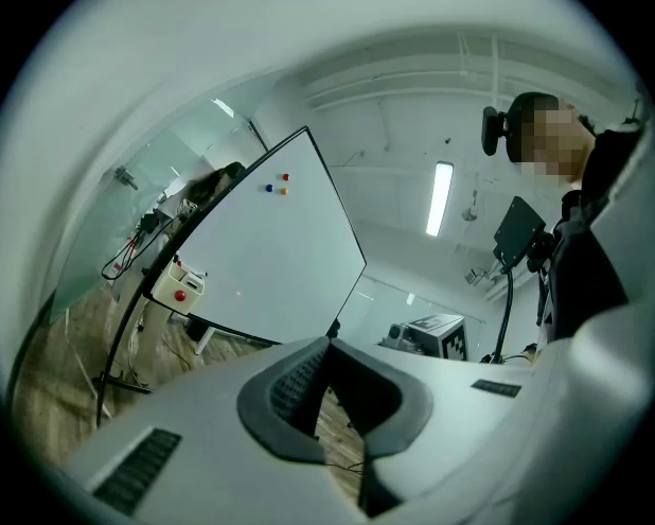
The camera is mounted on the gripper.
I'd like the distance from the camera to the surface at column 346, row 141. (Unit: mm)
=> About 2371 mm
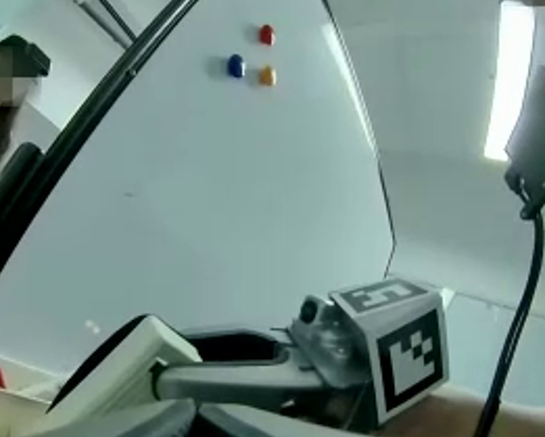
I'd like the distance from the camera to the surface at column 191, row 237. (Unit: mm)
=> About 353 mm
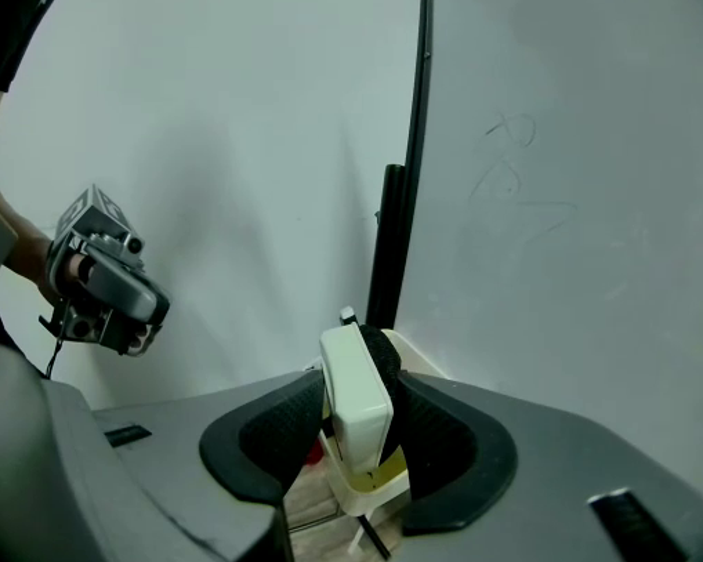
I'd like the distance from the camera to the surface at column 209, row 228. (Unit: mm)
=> About 482 mm
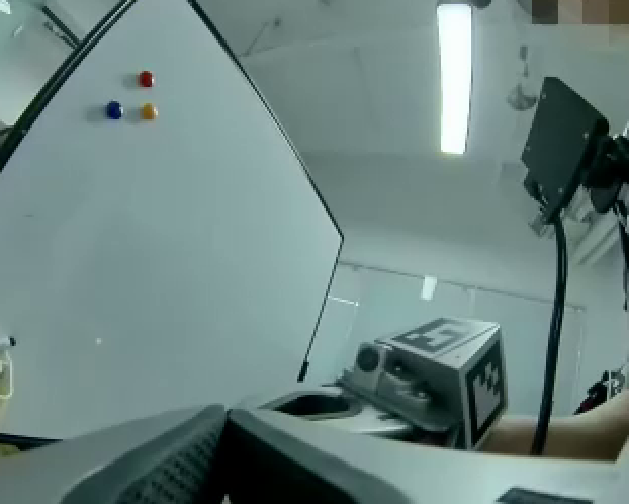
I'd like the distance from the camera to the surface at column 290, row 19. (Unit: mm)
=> About 2260 mm
